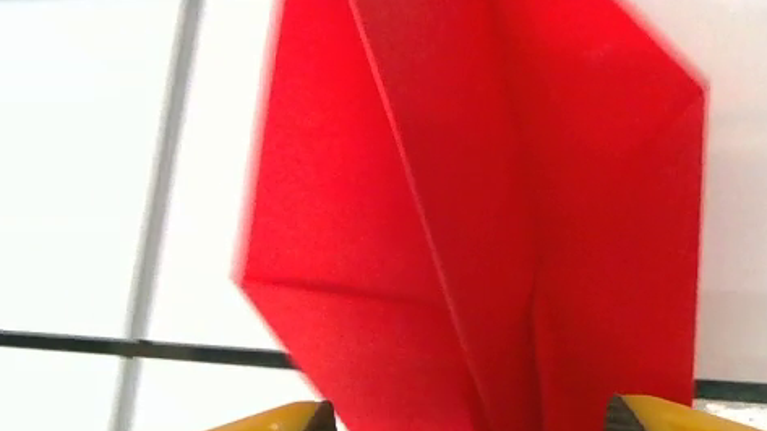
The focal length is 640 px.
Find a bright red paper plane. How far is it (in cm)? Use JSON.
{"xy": [519, 323], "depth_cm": 13.3}
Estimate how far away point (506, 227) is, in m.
0.13
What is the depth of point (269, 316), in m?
0.15
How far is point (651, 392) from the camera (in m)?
0.13
